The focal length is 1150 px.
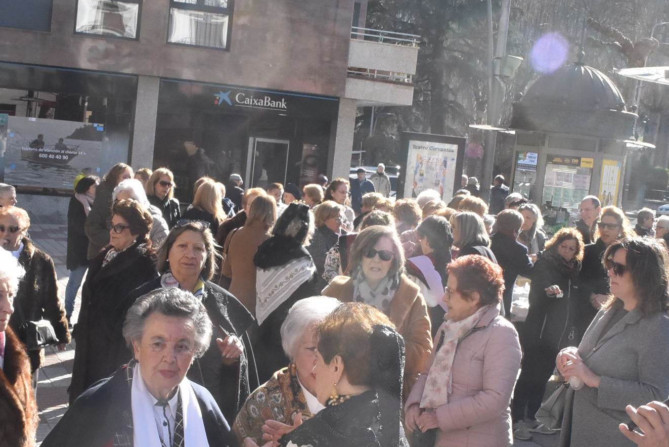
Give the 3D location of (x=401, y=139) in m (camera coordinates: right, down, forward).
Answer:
(1.27, -1.57, 22.08)

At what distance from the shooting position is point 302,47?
28.9m

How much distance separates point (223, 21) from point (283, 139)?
11.0 feet

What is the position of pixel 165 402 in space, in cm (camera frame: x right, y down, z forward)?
(-59, 62, 397)

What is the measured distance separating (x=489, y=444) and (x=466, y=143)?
2203 centimetres

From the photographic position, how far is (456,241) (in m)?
8.91

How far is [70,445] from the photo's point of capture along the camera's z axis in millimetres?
3870

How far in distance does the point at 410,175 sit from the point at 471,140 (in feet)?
25.4

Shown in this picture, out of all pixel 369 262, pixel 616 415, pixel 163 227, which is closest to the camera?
pixel 616 415

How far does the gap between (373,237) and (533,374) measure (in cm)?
418

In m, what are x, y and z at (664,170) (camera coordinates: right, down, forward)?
(16.59, -2.65, 58.35)

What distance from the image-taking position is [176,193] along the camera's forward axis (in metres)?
27.2

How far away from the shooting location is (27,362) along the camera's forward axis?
4.47 metres

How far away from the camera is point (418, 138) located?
2174 centimetres

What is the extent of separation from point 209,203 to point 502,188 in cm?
1234

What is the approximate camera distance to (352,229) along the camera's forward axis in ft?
42.0

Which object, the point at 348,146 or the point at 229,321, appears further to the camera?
the point at 348,146

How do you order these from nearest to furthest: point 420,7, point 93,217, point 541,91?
point 93,217 → point 541,91 → point 420,7

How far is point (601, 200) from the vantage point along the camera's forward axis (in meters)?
20.2

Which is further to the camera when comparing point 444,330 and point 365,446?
point 444,330

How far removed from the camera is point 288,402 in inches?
175

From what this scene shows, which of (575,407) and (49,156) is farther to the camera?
(49,156)

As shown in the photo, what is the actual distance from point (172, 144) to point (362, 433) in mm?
25426
